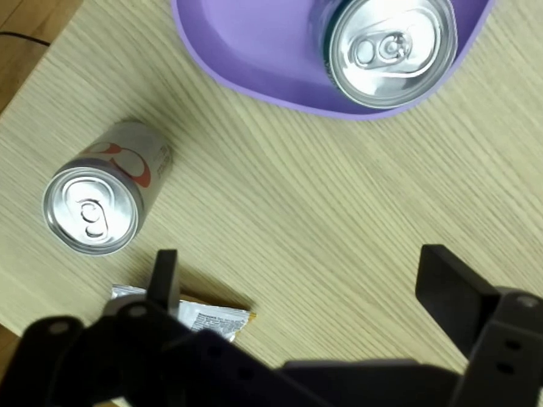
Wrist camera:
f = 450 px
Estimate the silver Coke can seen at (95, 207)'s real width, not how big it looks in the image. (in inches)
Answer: 2.0 in
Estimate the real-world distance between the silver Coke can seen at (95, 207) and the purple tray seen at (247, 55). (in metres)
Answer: 0.146 m
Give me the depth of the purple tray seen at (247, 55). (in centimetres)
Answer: 29.9 cm
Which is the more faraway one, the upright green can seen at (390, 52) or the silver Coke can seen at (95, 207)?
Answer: The silver Coke can
